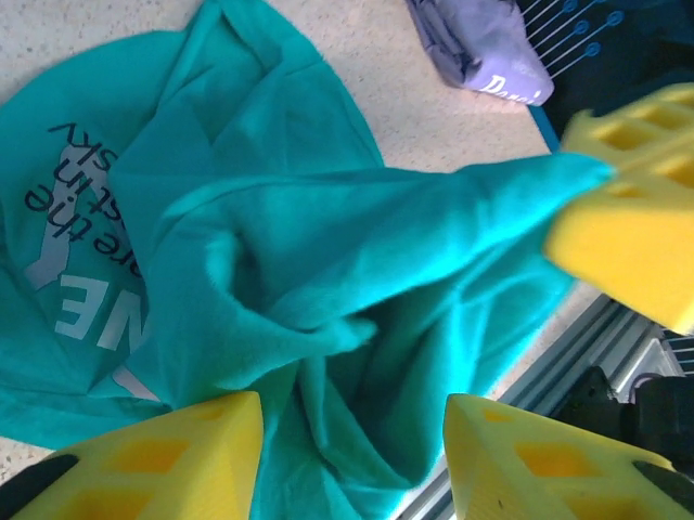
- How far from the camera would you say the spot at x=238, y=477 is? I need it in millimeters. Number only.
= 77
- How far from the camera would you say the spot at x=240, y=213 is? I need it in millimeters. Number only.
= 100
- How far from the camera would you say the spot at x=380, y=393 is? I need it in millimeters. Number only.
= 117
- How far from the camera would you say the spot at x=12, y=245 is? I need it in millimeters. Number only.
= 210
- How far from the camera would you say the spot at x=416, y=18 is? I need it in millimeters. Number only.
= 529
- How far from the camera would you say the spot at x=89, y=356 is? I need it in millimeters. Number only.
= 222
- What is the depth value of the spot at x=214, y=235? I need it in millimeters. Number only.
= 100
